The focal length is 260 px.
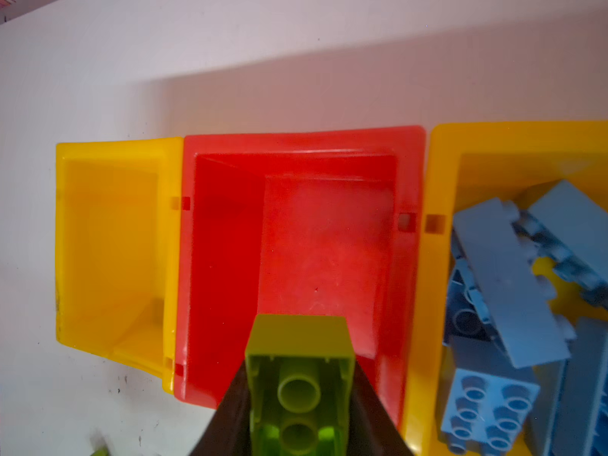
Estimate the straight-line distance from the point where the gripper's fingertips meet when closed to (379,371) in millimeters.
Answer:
39

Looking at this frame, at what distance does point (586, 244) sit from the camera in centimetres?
11.7

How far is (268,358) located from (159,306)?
0.228 meters

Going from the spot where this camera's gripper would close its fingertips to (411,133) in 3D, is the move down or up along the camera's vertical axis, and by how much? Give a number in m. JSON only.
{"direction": "up", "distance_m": 0.084}

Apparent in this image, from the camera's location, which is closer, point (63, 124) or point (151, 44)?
point (151, 44)

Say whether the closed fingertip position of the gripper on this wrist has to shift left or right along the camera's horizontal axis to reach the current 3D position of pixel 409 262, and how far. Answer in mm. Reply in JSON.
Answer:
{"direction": "right", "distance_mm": 45}

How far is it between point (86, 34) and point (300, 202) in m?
0.320

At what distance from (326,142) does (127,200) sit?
0.656 feet

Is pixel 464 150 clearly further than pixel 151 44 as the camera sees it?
No

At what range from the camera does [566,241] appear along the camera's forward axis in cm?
11.9

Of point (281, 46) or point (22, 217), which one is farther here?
point (22, 217)

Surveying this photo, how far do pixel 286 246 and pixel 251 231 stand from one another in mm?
30

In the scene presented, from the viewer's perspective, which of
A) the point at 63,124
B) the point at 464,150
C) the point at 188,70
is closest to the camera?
the point at 464,150

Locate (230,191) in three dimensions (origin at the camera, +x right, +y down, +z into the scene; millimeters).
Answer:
(-49, -22, 165)

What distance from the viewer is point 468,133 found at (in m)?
0.092

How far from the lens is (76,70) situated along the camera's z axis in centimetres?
29.0

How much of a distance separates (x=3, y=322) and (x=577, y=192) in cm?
65.9

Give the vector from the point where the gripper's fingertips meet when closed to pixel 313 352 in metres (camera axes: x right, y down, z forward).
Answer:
(0.007, -0.017, -0.022)

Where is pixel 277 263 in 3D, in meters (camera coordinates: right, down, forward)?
(-0.022, 0.027, 0.205)

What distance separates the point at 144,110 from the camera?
9.99 inches

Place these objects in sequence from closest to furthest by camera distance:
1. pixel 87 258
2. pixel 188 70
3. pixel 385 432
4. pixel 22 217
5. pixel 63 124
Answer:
pixel 385 432 → pixel 87 258 → pixel 188 70 → pixel 63 124 → pixel 22 217

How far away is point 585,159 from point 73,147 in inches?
10.60

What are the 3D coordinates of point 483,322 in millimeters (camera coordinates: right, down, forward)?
(93, 46, 136)

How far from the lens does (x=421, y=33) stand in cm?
16.6

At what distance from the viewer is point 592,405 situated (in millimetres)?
110

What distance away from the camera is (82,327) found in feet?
0.643

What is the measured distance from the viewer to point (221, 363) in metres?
0.175
